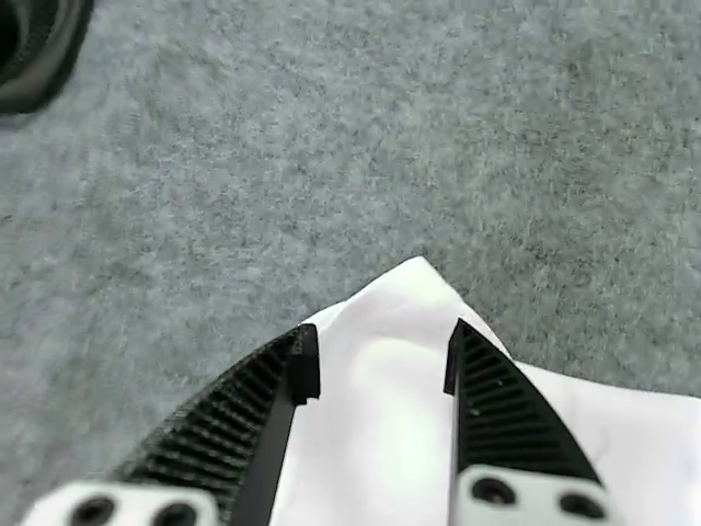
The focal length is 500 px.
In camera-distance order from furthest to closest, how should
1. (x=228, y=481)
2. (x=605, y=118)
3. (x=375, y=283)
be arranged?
(x=605, y=118), (x=375, y=283), (x=228, y=481)

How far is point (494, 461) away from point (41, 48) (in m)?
0.183

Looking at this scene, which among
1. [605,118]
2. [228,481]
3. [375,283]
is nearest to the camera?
[228,481]

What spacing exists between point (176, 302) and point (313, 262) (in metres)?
0.047

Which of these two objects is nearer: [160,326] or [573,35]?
[160,326]

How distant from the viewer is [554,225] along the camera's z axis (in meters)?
0.179

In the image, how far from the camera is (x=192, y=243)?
0.551ft

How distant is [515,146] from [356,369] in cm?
9.9

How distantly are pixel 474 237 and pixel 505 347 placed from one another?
40mm

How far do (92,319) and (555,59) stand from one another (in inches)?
7.39

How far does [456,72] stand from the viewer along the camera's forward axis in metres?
0.183

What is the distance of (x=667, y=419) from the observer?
0.562ft

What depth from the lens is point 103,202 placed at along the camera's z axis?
0.548ft

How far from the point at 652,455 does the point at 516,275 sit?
2.98 inches

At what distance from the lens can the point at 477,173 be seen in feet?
0.587

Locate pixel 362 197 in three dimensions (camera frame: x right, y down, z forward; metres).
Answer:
(0.009, -0.021, 0.174)

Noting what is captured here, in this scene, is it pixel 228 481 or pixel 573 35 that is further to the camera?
pixel 573 35

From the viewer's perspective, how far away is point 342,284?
0.170 m

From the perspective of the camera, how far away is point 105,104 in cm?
17.1

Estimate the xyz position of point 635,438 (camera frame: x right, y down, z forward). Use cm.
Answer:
(10.2, 6.2, 17.0)

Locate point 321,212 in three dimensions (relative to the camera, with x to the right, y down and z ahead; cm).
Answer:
(-0.5, -1.6, 17.3)

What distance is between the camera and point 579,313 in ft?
0.574

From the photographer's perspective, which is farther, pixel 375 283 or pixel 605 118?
pixel 605 118
